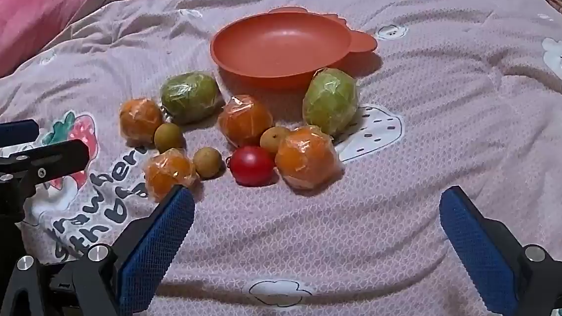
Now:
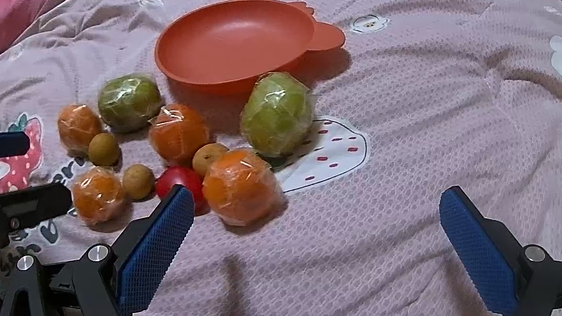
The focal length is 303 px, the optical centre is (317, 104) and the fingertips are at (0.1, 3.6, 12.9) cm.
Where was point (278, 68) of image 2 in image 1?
[327, 65]
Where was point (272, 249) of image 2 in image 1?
[341, 200]
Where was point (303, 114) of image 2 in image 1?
[353, 100]
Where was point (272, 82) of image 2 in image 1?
[328, 74]
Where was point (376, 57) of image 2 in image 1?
[401, 58]
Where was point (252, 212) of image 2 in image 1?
[320, 175]
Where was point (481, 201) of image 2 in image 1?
[493, 163]
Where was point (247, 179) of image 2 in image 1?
[318, 146]
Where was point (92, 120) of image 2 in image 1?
[156, 111]
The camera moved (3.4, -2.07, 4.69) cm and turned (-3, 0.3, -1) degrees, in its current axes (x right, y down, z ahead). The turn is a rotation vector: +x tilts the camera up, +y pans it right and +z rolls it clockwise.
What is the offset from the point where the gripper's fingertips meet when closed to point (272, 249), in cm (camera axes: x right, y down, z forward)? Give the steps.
Match in image 1: (341, 200)
Lens distortion: noticeable, but triangulation still works here
With the camera's turn undone = (341, 200) rotated by (3, -0.3, 1) degrees = (338, 183)
Shift in x = 338 - 272 = 66 px
Pixels from centre = 338 - 317 = 21 px
Depth = (focal length * move right - pixels from centre * move ahead) / shift = (303 * 3.4 - 21 * 4.69) / 66 = (1030.2 - 98.49) / 66 = 931.71 / 66 = 14.1 cm
Right of the camera: about -2.3 cm
Down from the camera: about 7.4 cm
Offset = (right, down, depth) - fingertips = (-2.3, 7.4, 14.1) - (0.1, 3.6, 12.9) = (-2.4, 3.8, 1.2) cm
Between the fingers? no
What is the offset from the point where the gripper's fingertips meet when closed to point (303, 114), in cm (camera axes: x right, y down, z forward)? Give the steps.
Match in image 1: (353, 100)
Lens distortion: small
With the camera's turn undone = (353, 100) rotated by (3, -0.3, 1) degrees = (352, 85)
Shift in x = 352 - 303 = 49 px
Pixels from centre = 352 - 317 = 35 px
Depth = (focal length * move right - pixels from centre * move ahead) / shift = (303 * 3.4 - 35 * 4.69) / 49 = (1030.2 - 164.15) / 49 = 866.05 / 49 = 17.7 cm
Right of the camera = (x - centre x) * depth / focal length = (303 - 317) * 17.7 / 303 = -0.8 cm
Down from the camera = (y - centre y) * depth / focal length = (114 - 104) * 17.7 / 303 = 0.6 cm
Offset = (right, down, depth) - fingertips = (-0.8, 0.6, 17.7) - (0.1, 3.6, 12.9) = (-0.9, -3.0, 4.8) cm
Between the fingers? no
